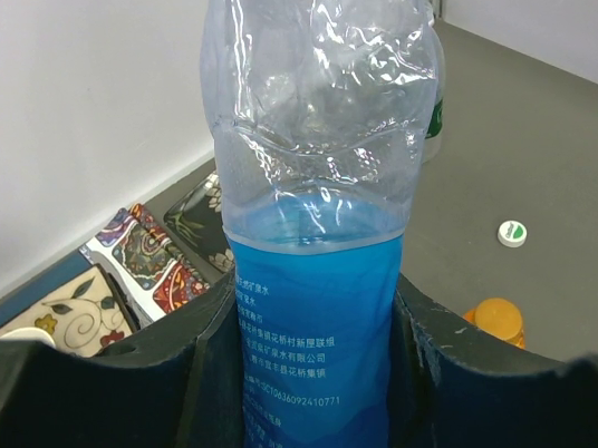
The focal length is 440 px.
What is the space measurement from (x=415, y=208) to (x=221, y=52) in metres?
0.514

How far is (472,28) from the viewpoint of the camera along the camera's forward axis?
32.72 inches

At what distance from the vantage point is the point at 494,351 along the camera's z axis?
0.072 meters

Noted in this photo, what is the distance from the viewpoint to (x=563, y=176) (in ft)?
1.850

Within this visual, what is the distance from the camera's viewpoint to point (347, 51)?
0.103m

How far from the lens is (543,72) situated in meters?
0.684

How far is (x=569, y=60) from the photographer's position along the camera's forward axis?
2.282ft

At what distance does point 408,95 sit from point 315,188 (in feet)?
0.115

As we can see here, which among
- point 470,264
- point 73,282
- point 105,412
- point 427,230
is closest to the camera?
point 105,412

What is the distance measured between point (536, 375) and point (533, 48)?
0.864 m

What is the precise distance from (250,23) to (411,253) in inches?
18.90

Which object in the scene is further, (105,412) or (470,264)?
(470,264)

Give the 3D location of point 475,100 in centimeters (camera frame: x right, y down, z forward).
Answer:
(28.3, -19.7, 67.9)

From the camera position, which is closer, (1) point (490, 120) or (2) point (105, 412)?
(2) point (105, 412)

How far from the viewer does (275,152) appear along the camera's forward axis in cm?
10.0

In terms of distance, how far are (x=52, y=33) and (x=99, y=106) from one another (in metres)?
0.109

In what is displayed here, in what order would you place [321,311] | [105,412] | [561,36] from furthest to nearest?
[561,36] > [321,311] > [105,412]

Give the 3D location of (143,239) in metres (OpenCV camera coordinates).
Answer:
(-0.229, 0.022, 0.649)

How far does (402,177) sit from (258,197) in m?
0.035

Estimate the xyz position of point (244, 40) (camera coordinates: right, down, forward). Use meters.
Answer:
(-0.013, -0.044, 0.102)

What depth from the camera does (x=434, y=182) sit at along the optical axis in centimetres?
60.5

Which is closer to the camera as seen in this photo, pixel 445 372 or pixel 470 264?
pixel 445 372

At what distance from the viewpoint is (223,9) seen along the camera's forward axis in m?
0.104
